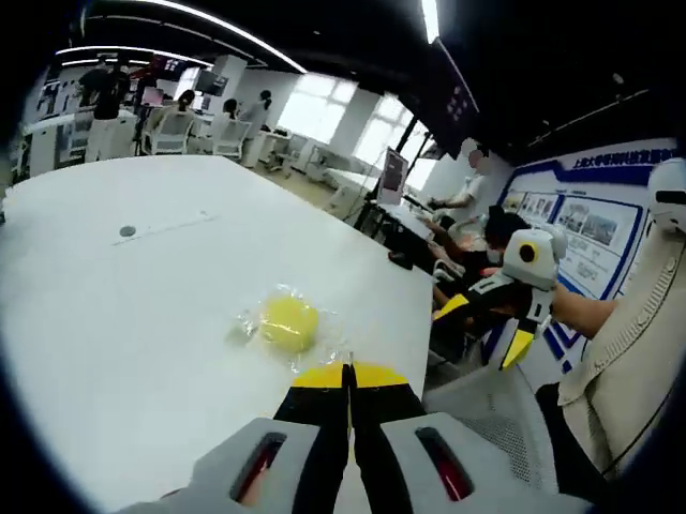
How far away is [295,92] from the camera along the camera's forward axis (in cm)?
452.3

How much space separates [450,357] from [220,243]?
114.7 cm

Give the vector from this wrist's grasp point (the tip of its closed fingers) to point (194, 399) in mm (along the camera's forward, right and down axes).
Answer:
(40, -159, 101)

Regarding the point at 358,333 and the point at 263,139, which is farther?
the point at 263,139

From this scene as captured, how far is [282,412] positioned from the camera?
6.0 cm

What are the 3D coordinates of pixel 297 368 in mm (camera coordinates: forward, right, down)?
(270, -66, 148)

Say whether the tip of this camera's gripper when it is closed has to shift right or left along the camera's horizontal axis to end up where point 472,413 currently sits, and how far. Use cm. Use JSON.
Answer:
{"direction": "right", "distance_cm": 18.0}

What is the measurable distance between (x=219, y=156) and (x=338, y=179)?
4.588ft

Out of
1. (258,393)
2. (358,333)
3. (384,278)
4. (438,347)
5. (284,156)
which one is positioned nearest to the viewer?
(258,393)

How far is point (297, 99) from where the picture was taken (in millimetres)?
4564

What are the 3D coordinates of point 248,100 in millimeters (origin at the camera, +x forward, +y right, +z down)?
(4798, -2773, -4416)

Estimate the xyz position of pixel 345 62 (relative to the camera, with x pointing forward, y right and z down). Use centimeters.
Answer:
(326.7, -2.6, -386.3)

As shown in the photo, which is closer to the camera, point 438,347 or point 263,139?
point 438,347

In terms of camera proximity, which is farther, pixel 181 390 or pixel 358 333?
pixel 358 333

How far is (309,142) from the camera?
4.689 metres

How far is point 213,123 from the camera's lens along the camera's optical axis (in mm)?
2192

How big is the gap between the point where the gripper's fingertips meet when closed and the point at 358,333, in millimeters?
276

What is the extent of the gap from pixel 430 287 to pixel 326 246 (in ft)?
1.204

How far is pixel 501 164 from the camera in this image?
3540mm

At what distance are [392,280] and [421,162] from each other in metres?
4.439

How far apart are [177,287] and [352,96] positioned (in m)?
5.498

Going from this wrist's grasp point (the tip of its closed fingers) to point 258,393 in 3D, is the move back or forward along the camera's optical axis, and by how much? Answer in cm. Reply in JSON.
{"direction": "forward", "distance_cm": 9.0}

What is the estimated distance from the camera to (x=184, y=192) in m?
0.518

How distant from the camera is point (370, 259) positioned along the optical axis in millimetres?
683

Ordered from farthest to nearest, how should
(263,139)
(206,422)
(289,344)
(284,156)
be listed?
1. (284,156)
2. (263,139)
3. (289,344)
4. (206,422)

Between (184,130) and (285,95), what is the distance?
3809 mm

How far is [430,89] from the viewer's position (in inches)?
25.99
